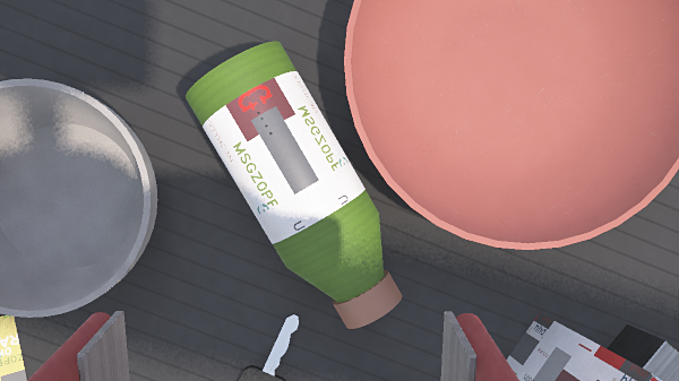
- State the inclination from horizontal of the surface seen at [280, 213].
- 33°
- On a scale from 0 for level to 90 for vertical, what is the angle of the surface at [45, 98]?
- 74°
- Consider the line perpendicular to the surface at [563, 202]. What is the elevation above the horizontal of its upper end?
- 46°
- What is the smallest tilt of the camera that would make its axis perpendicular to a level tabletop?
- 5°
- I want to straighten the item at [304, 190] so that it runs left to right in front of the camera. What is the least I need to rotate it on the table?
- 60°
